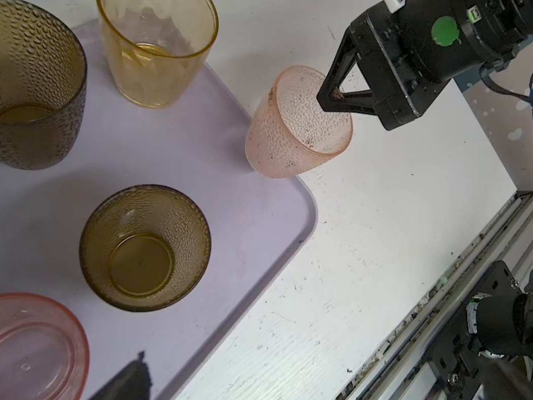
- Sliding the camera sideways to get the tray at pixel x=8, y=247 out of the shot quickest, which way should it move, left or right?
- Right.
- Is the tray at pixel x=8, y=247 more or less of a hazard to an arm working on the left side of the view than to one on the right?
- More.
